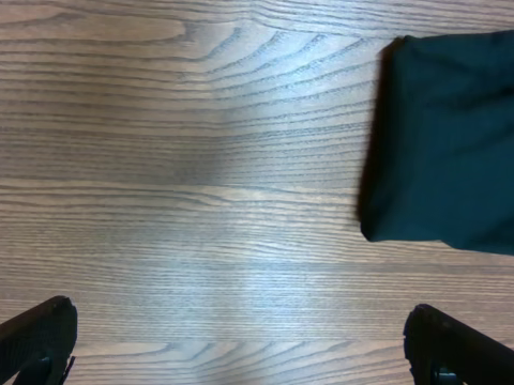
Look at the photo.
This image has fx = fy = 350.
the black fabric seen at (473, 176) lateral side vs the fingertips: right
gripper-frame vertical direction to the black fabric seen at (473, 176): down
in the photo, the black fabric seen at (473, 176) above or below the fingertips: above
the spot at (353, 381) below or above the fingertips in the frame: below
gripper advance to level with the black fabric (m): 0.210
